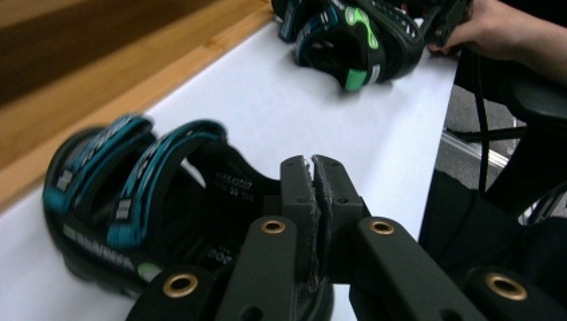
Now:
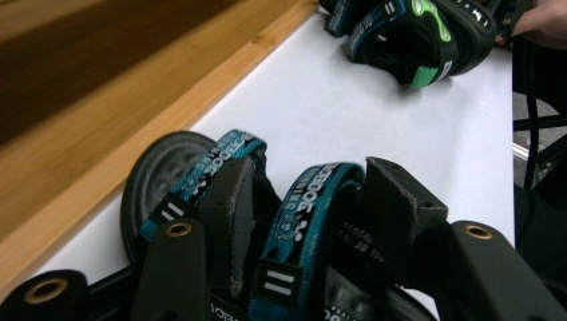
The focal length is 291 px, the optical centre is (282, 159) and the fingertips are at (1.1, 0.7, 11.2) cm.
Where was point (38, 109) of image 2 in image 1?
out of view
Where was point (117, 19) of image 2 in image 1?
[79, 22]
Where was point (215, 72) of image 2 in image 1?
[164, 71]
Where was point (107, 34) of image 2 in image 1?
[68, 35]
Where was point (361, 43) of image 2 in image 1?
[302, 49]
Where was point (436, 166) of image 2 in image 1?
[361, 161]
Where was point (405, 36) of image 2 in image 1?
[347, 43]
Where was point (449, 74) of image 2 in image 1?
[384, 77]
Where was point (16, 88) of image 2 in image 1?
out of view
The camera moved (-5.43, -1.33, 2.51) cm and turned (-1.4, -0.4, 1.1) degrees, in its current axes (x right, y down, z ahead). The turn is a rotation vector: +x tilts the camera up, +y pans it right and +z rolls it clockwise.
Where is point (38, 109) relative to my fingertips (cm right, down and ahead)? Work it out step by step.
In image 1: out of view, so can't triangulate
Depth by eye ≈ 19.6 cm
Right of the camera ≈ -16.7 cm
Down from the camera ≈ -3.5 cm
Offset = (right, down, depth) − fingertips = (-16.7, -3.5, 19.6) − (1.1, 0.7, 11.2) = (-17.8, -4.2, 8.4) cm
Would closing now pinch that exact spot? no
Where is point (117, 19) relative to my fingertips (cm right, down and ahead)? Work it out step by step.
In image 1: (79, 22)
Lens distortion: small
With the camera's turn undone = (79, 22) rotated by (1.4, 0.4, -1.1) degrees = (77, 18)
Disparity in x = 77 − 117 = -40 px
Pixels from centre = 77 − 282 = -205 px
Depth = (focal length × move right − pixels from centre × move ahead) ÷ disparity = (291 × (-5.43) − (-205) × 2.51) ÷ (-40) = (-1580.13 − (-514.55)) ÷ (-40) = -1065.58 ÷ (-40) = 26.6 cm
Right of the camera ≈ -15.3 cm
Down from the camera ≈ -13.0 cm
Offset = (right, down, depth) − fingertips = (-15.3, -13.0, 26.6) − (1.1, 0.7, 11.2) = (-16.4, -13.7, 15.4) cm
Would closing now pinch that exact spot? no
